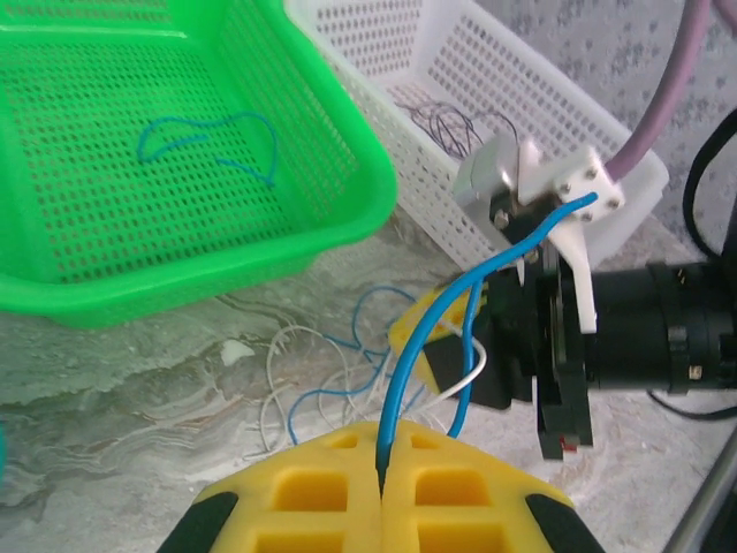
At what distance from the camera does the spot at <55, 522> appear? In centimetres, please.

23.1 centimetres

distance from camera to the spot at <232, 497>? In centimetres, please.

6.2 centimetres

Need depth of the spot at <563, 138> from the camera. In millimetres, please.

522 millimetres

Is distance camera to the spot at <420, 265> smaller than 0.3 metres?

no

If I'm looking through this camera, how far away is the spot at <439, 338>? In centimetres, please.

21.5 centimetres

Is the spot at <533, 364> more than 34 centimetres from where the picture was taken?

no

